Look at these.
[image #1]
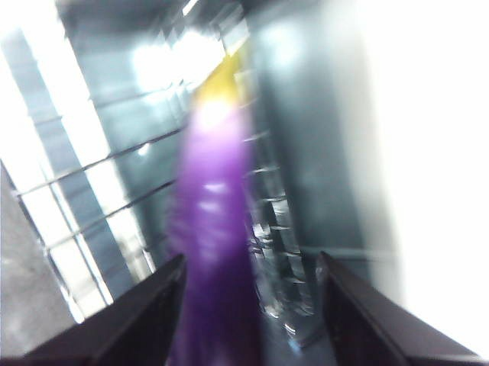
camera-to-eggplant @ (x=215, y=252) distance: 14 cm.
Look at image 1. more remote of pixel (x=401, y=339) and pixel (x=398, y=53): Pixel (x=398, y=53).
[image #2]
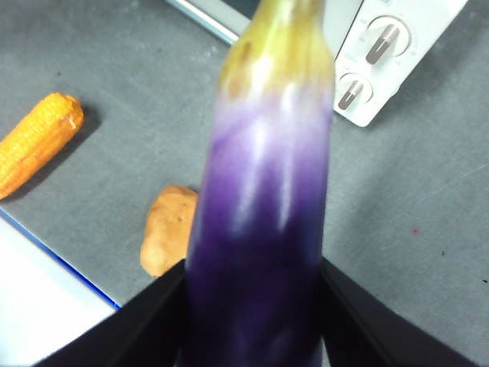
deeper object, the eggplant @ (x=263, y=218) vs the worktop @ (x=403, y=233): The worktop.
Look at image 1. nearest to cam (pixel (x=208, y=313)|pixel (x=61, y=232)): Pixel (x=208, y=313).
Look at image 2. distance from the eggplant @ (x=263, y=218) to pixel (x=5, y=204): 38 cm.
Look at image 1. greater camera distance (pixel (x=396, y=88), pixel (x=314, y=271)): Pixel (x=314, y=271).
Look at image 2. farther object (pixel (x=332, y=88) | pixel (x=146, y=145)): Pixel (x=146, y=145).
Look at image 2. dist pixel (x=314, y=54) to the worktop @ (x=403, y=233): 35 cm.
